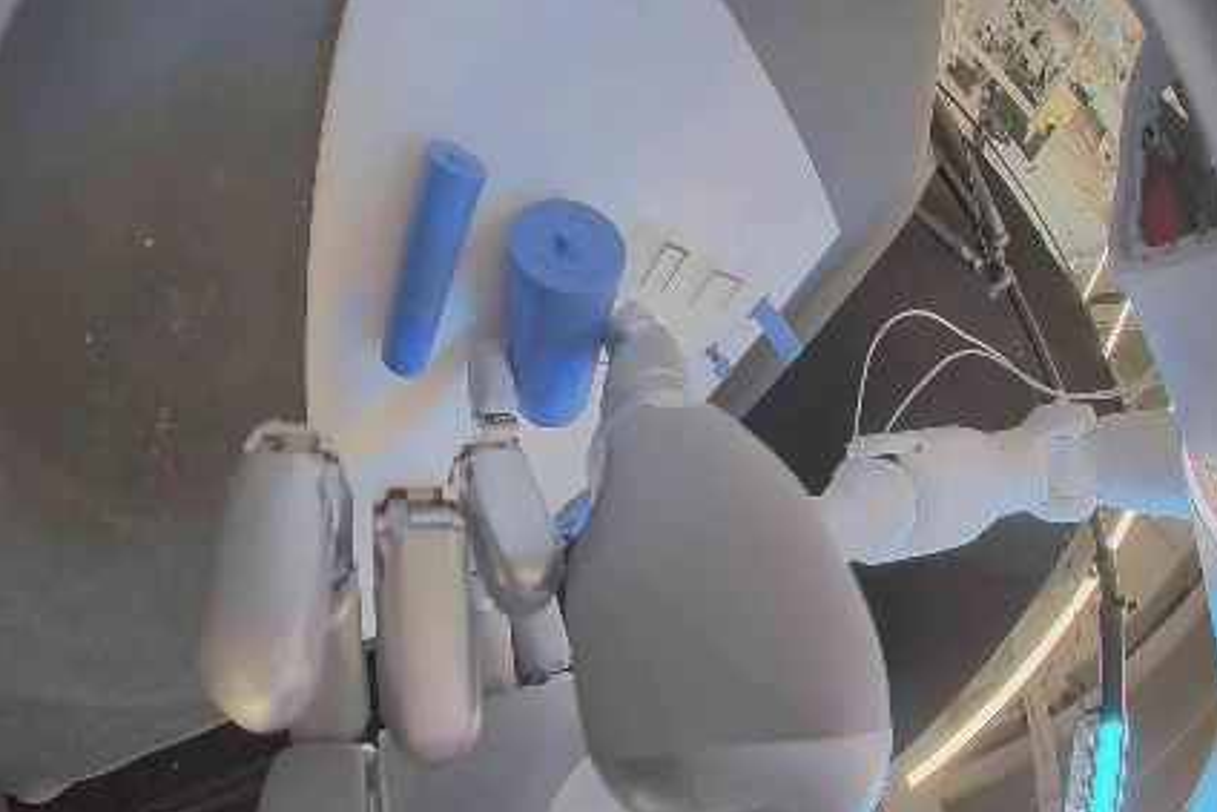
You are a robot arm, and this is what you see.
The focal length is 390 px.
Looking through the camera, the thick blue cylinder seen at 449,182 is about 7.2 cm away.
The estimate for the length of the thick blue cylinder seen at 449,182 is 5.0 cm.
